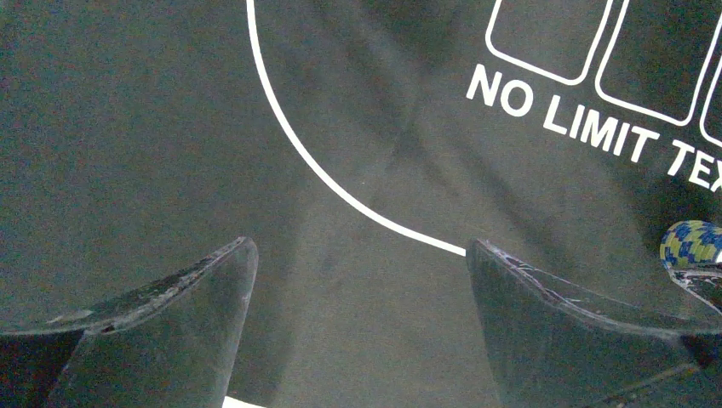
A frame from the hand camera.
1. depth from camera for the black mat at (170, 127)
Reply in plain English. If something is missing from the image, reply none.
210 millimeters.
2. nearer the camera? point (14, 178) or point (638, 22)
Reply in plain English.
Point (14, 178) sits closer.
